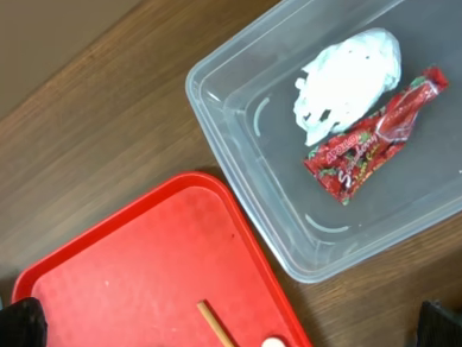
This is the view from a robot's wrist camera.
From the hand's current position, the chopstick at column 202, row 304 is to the left.
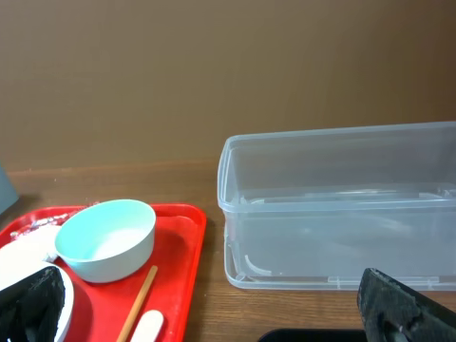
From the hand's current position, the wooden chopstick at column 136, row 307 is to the left.
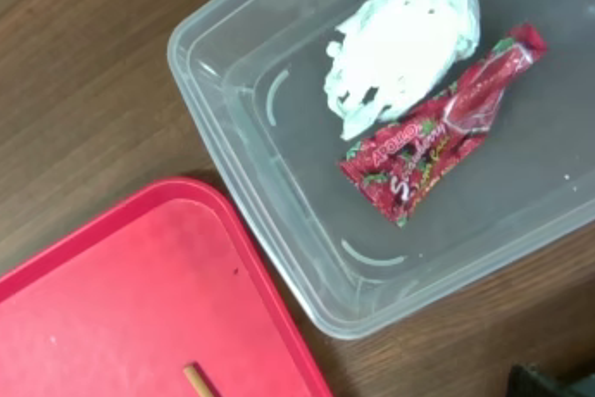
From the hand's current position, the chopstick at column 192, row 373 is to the left.
